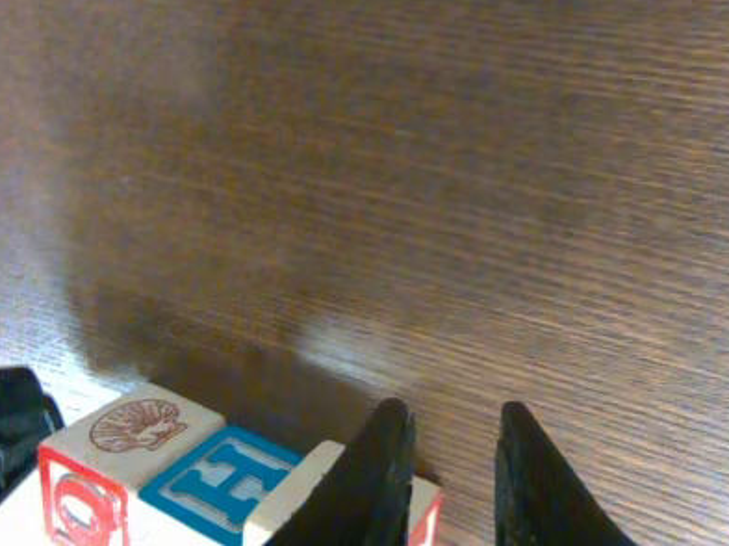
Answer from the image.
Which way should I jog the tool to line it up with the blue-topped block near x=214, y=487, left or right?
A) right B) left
B) left
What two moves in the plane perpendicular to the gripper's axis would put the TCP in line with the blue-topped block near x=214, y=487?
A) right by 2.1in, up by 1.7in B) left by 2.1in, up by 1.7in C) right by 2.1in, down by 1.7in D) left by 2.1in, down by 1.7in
D) left by 2.1in, down by 1.7in
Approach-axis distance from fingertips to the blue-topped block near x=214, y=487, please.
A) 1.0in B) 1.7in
A) 1.0in
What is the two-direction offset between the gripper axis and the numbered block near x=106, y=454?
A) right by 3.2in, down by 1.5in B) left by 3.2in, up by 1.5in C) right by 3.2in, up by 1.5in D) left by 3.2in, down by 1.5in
D) left by 3.2in, down by 1.5in
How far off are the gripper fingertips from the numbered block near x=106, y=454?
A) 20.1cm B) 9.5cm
B) 9.5cm
